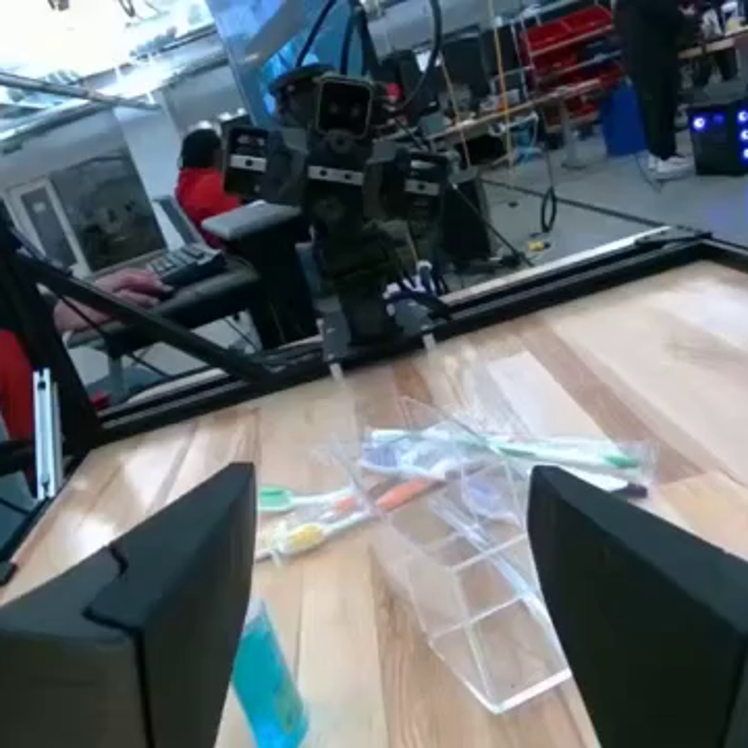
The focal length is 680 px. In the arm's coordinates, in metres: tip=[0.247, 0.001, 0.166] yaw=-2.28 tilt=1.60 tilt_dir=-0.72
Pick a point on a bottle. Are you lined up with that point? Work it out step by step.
Bottle: pixel (260, 676)
Going straight down, the gripper lands: below the picture
Error right in the picture ≈ -0.089 m
Error up in the picture ≈ 0.136 m
Picture right, in the arm's axes = (cos(yaw), sin(yaw)) = (cos(-2.28), sin(-2.28)) = (-0.651, -0.759)
Picture up, in the arm's axes = (-sin(yaw), cos(yaw)) = (0.759, -0.651)
Move = error right × picture right + error up × picture up = -0.089 × (-0.651, -0.759) + 0.136 × (0.759, -0.651) = (0.161, -0.021) m
New position = tip + move = (0.247, 0.001) + (0.161, -0.021) = (0.408, -0.020) m
Length of the move = √(0.161² + (-0.021)²) = 0.162 m
Lined up (within 0.02 m)? 0.162 ≥ 0.02, so no
